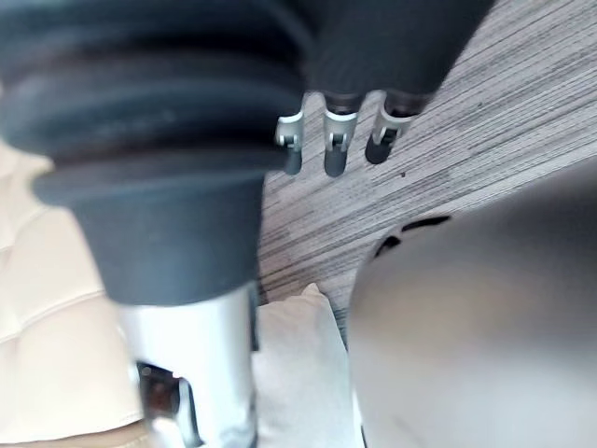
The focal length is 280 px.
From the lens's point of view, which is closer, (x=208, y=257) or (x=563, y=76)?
(x=208, y=257)

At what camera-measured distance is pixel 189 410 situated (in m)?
0.07

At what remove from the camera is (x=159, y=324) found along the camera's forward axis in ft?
0.23

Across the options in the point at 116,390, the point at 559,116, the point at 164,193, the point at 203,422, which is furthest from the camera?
the point at 559,116

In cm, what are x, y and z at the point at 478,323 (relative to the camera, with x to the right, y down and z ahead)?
(4.0, 1.9, 6.0)

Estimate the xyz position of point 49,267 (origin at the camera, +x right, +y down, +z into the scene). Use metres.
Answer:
(-0.431, 0.056, 0.494)

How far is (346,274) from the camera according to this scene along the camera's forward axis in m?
0.60

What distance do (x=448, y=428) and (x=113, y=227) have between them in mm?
86

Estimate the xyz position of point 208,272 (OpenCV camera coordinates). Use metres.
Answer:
(-0.020, 0.009, 0.068)

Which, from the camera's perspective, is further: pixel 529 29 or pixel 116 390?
pixel 529 29

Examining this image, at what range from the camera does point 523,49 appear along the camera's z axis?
0.50 meters

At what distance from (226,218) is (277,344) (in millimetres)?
407

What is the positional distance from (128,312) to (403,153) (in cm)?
60.2

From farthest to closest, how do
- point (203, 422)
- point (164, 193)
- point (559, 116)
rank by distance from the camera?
point (559, 116), point (203, 422), point (164, 193)

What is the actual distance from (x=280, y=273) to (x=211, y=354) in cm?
60.6

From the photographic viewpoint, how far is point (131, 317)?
0.07 metres

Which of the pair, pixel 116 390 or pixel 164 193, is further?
pixel 116 390

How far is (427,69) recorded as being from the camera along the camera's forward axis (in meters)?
0.07

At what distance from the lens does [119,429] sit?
39.1 centimetres

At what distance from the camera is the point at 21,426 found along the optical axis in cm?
49.1

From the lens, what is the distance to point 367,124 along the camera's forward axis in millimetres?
619

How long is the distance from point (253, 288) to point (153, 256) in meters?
0.03

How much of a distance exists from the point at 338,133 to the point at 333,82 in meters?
0.08
